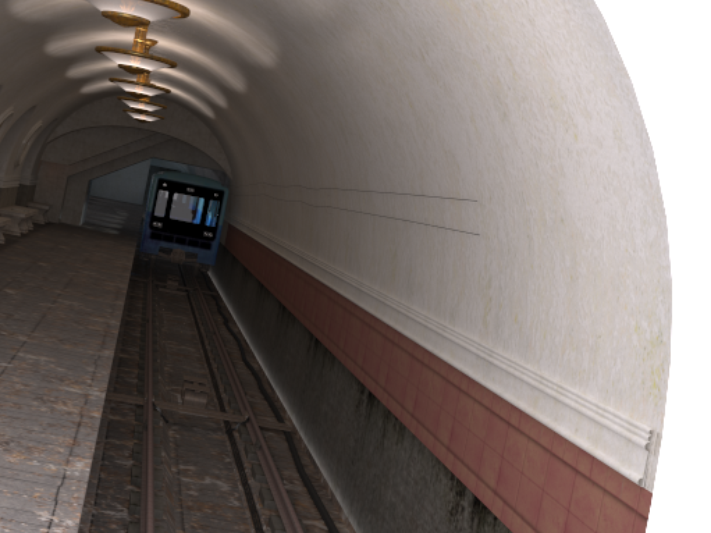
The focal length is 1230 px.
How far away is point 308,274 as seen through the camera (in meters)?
17.4

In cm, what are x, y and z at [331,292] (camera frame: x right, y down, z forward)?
(-29, 32, 1510)

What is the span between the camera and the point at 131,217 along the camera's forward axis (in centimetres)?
4936

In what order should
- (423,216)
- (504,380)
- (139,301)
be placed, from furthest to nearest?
(139,301)
(423,216)
(504,380)

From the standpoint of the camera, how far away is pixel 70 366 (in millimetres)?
11467

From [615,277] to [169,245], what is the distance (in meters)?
29.0

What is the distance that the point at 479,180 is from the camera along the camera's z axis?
8477 mm

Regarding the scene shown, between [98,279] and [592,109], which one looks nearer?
[592,109]

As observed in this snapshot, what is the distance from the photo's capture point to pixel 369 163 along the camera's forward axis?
12.5 meters

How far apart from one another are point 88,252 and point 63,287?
8.01 metres

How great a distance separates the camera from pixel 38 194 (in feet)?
114

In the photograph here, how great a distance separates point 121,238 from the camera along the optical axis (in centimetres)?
3360

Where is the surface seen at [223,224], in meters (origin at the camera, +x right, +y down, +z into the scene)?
(-3.98, -1.25, 37.05)

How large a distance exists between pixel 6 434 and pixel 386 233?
4.89m

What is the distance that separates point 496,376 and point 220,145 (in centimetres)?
2646

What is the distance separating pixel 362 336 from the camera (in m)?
12.7

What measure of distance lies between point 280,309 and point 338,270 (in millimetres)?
5941

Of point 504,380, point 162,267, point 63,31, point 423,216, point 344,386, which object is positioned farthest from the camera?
point 162,267

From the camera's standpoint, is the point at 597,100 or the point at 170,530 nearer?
the point at 597,100

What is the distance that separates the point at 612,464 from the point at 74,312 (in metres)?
10.7

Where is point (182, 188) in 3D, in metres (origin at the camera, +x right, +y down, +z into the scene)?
(-4.84, -2.18, 34.34)

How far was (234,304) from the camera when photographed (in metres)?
29.3

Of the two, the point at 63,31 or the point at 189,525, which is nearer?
the point at 189,525
